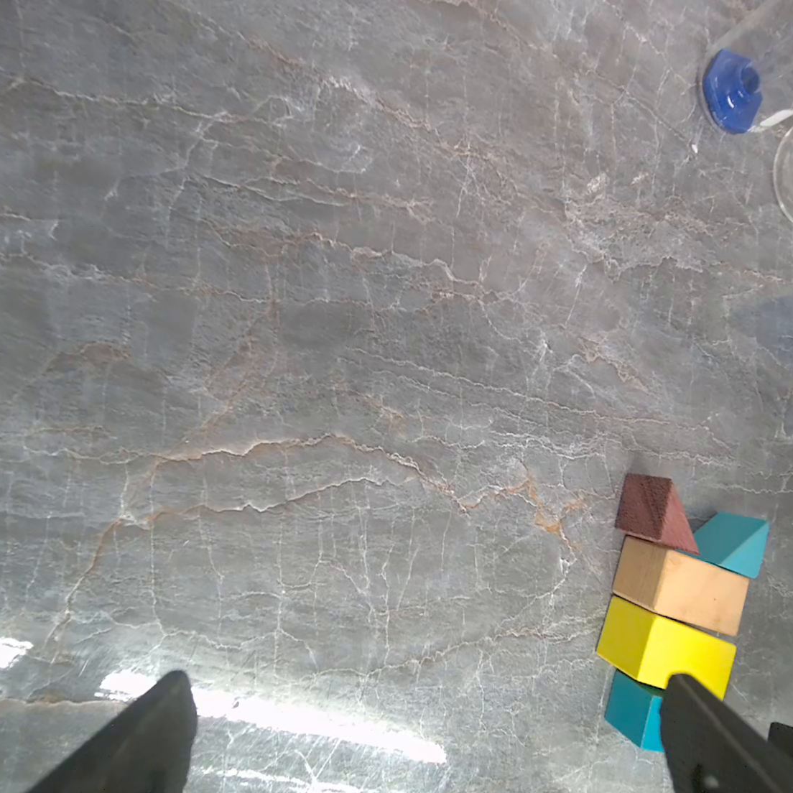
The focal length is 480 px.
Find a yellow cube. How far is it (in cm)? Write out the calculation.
Location: (651, 648)
Opposite edges: (603, 628), (728, 680)
Apparent span = √((728 − 603)² + (680 − 628)²) = 135 px
Physical span ≈ 6.4 cm
Depth = focal length × physical span / apparent span = 480 × 6.4 / 135 = 22.8 cm
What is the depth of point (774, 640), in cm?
29.9
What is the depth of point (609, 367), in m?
0.250
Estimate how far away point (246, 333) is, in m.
0.186
